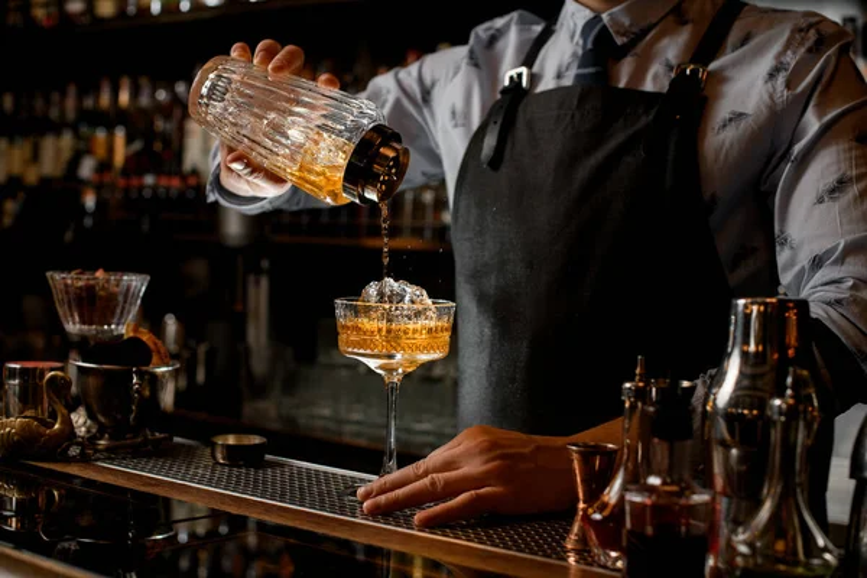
Looking at this photo, what's the depth of the stemmed cocktail glass at pixel <393, 346>? Round it. Say it as you would aloud.
Answer:
one hundred forty-eight centimetres
What is the true 3D distance from the perforated bar mat at pixel <340, 505> to the stemmed cocktail glass at pixel <393, 346>? Round it. Say it as you would aloud.
Answer:
sixteen centimetres
From the camera's point of view, is point <496, 457> more than 300 centimetres away?
Answer:
no
What's the camera depth reading for point <607, 253>? Round it. Say it as you would aloud.
Answer:
one hundred seventy-five centimetres
i need the depth for the glass cocktail shaker at pixel <301, 132>
Round it. Say it as you would aloud.
Answer:
one hundred fifty-three centimetres
